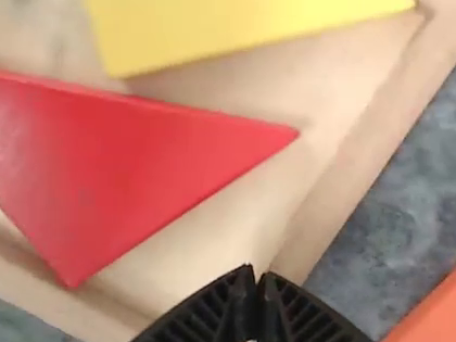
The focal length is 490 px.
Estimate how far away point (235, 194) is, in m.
0.122
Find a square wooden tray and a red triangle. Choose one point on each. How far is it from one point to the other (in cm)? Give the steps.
Square wooden tray: at (355, 86), depth ≈ 11.4 cm
Red triangle: at (89, 171), depth ≈ 11.3 cm
Difference across the image ≈ 6.5 cm
Depth difference = 11.4 - 11.3 = 0.1 cm
Total distance = √(difference across the image² + depth difference²) = √(6.5² + 0.1²) = 6.5 cm
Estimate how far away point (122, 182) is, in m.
0.114
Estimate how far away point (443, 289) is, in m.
0.124
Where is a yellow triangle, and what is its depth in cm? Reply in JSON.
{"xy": [167, 4], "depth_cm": 10.5}
